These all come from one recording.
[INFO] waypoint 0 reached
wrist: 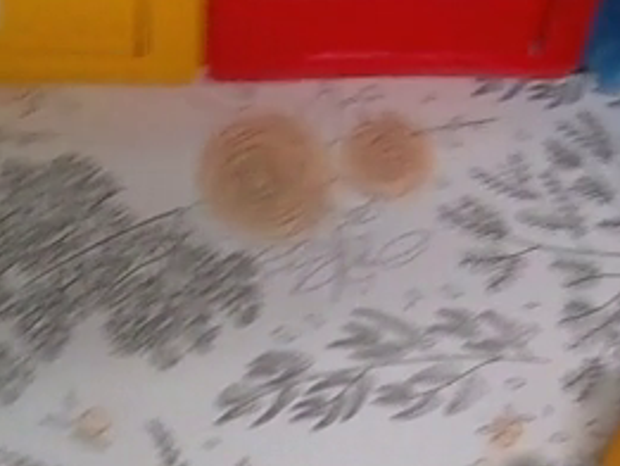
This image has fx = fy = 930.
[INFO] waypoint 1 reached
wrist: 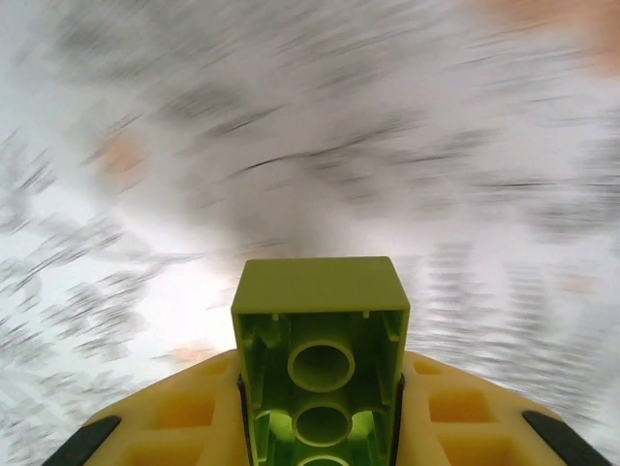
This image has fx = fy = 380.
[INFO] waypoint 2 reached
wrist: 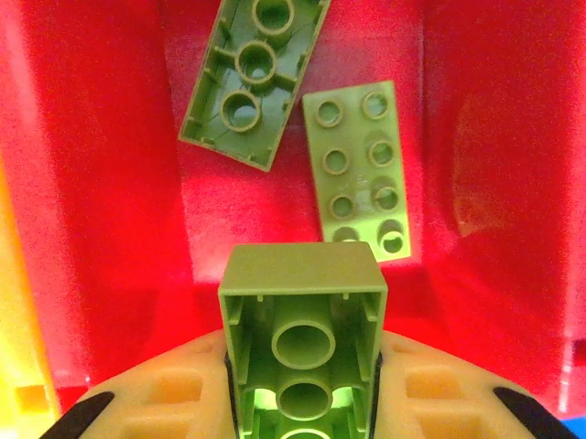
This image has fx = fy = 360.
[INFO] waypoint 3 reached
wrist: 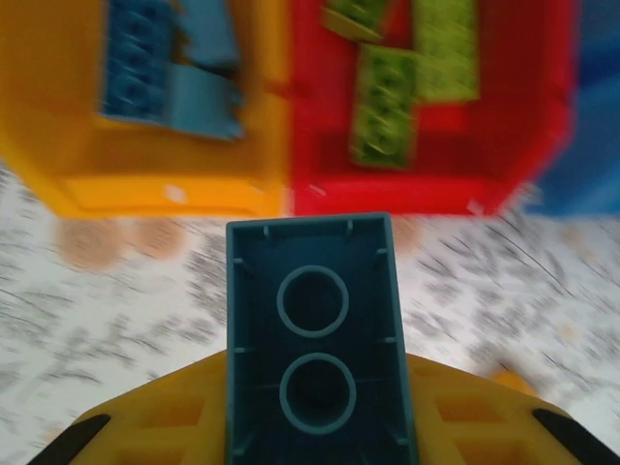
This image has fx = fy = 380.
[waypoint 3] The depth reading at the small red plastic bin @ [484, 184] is 0.198 m.
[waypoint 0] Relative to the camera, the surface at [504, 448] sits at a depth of 0.290 m.
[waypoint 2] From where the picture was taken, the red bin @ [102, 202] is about 0.088 m away.
